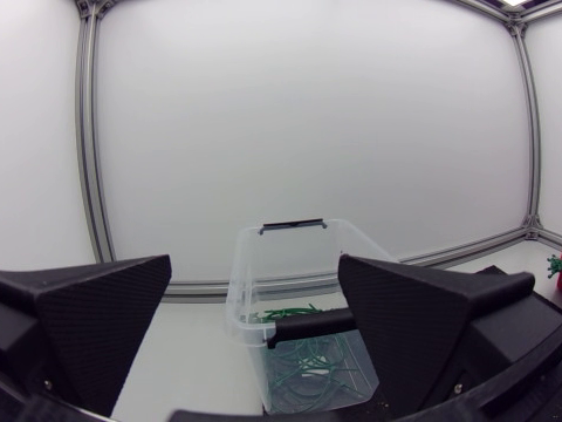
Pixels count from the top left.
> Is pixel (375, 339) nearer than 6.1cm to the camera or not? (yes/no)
no
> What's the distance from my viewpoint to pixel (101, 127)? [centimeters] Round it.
49cm
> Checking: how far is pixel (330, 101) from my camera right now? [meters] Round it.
0.53m
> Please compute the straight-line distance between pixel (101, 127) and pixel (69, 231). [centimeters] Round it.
25cm
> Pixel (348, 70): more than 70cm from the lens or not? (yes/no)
no
